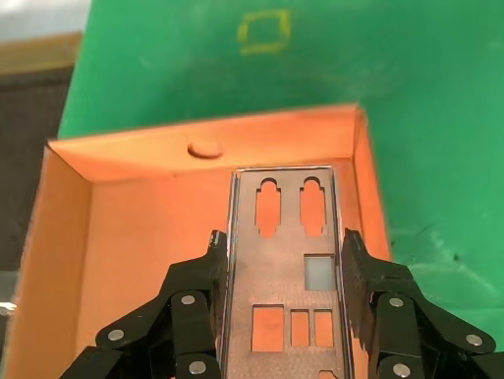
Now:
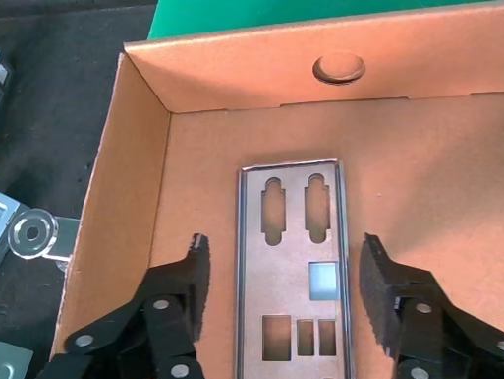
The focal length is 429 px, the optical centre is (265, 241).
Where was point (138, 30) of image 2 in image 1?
[58, 107]
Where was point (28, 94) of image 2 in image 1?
out of view
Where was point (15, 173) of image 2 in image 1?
out of view
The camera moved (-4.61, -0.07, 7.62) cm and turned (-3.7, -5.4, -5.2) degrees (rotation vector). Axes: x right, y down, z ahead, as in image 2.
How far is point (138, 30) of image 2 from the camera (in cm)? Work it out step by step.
Match in image 1: (58, 107)
Lens distortion: small
With the camera's turn undone = (58, 107) rotated by (3.7, 5.4, 5.2) degrees = (115, 66)
Shift in y = 66 - 30 = 36 px
Pixels from centre = 66 - 241 = -175 px
Depth = (focal length * move down - pixels from centre * move ahead) / shift = (429 * (-0.07) - (-175) * 7.62) / 36 = (-30.03 - (-1333.5)) / 36 = 1303.47 / 36 = 36.2 cm
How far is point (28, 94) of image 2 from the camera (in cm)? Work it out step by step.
Match in image 1: out of view, so can't triangulate
Estimated depth ~ 36.6 cm
